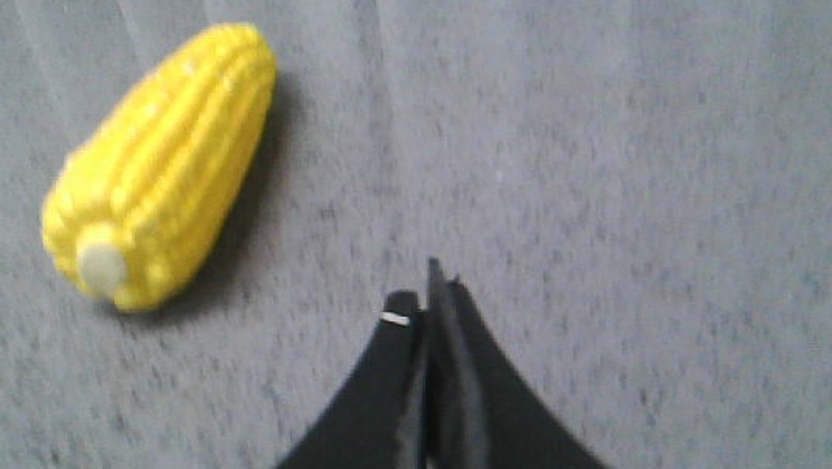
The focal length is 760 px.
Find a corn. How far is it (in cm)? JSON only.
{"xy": [137, 202], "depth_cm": 22.1}
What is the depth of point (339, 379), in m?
0.210
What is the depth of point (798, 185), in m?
0.267
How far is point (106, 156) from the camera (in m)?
0.232
